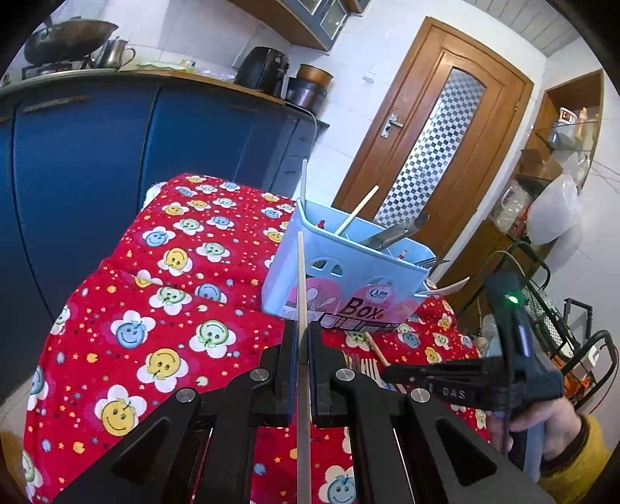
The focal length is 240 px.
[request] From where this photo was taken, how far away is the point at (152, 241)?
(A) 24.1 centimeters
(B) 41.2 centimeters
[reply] A
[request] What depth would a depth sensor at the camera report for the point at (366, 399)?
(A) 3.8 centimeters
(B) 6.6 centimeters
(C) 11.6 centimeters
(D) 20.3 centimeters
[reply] B
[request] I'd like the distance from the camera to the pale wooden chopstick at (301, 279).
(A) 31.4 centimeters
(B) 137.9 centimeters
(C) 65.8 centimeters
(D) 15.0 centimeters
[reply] D
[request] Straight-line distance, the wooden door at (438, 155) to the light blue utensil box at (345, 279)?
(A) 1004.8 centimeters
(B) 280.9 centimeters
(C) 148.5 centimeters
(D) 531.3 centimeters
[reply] C
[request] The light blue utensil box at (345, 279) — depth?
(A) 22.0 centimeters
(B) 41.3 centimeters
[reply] A
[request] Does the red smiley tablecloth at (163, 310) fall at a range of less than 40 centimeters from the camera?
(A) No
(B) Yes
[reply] B
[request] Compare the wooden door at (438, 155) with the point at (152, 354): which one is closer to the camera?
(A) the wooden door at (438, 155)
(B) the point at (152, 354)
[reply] B
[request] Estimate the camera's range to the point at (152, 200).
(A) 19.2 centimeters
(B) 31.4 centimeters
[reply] B
